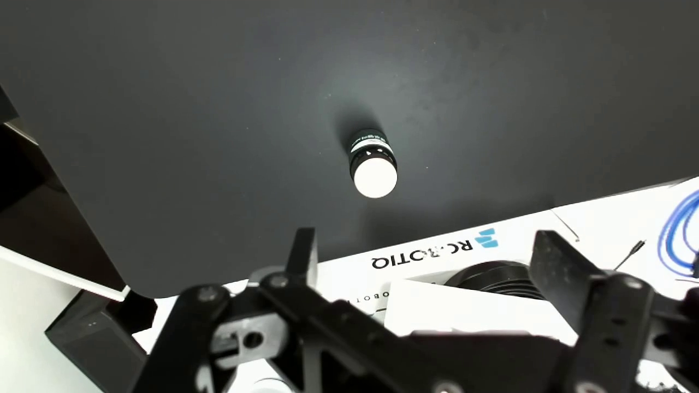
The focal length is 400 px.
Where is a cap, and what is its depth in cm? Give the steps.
Location: (375, 178)
Edges: (353, 177), (397, 177)
Apparent span = 397 - 353 = 44 px
Actual span: about 5.5 cm
Depth = focal length * actual span / apparent span = 400 * 5.5 / 44 = 50.0 cm
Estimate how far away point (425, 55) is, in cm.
55.0
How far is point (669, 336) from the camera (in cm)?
11.2
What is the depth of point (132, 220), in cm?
64.4
